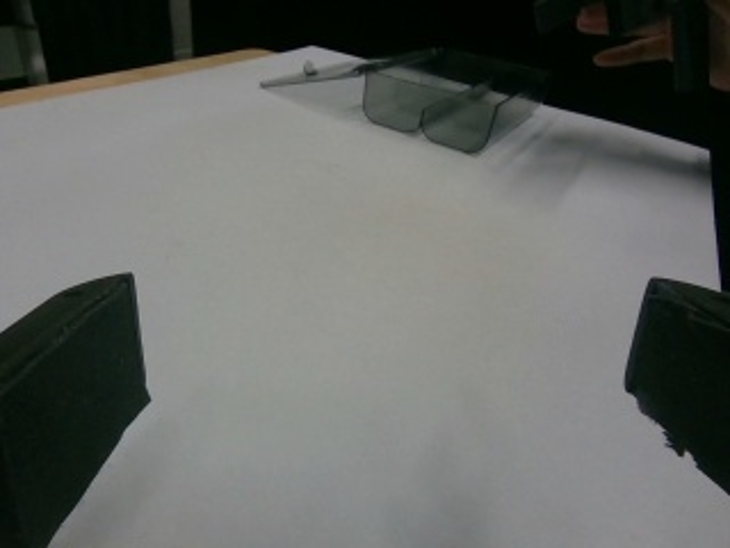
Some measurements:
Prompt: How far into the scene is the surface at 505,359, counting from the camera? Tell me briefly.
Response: Looks like 22.0 centimetres.

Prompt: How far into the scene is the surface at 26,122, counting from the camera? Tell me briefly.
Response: Looks like 36.3 centimetres.

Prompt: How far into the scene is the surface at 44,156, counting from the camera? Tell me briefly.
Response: Looks like 32.2 centimetres.

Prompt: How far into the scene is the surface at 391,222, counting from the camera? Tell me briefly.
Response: Looks like 30.8 centimetres.

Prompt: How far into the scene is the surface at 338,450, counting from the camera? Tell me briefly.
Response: Looks like 17.0 centimetres.

